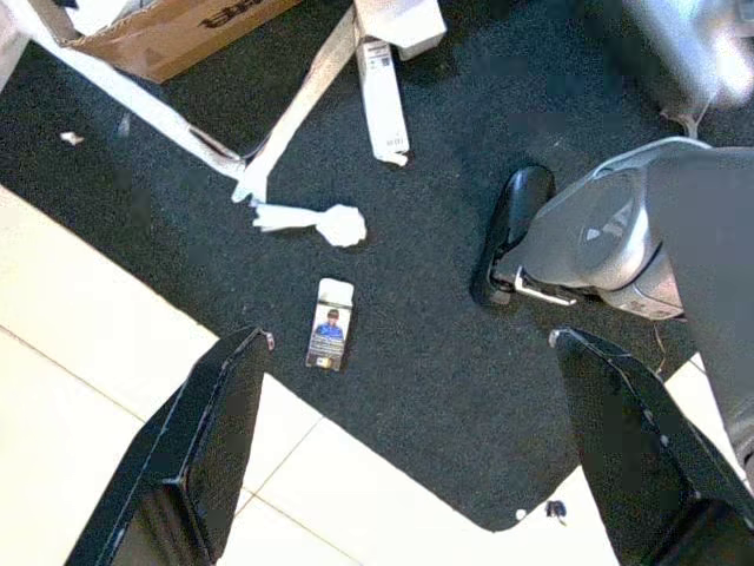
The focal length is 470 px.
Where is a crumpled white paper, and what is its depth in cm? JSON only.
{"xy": [341, 222], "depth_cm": 59.6}
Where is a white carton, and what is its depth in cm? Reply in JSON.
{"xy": [383, 81], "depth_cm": 55.9}
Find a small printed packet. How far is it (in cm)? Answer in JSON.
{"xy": [331, 324], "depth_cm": 63.3}
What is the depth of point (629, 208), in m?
0.255
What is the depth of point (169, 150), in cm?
59.6
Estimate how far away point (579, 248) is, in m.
0.312
